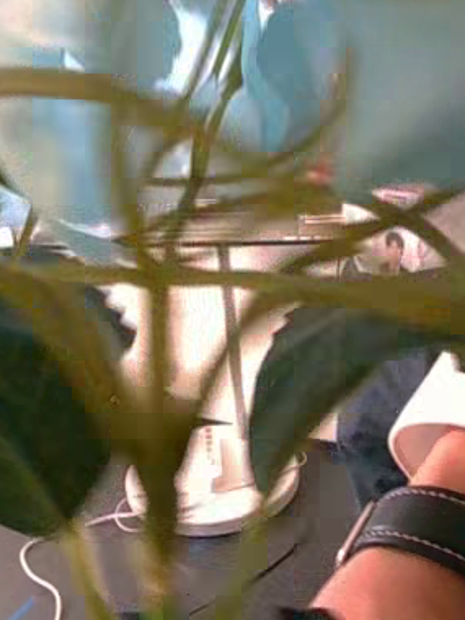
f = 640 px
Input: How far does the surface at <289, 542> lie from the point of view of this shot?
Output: 1.77 meters
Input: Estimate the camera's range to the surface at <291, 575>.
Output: 1.65 meters
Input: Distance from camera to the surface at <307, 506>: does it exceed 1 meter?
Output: yes
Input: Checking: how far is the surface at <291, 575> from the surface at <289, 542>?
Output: 0.13 meters
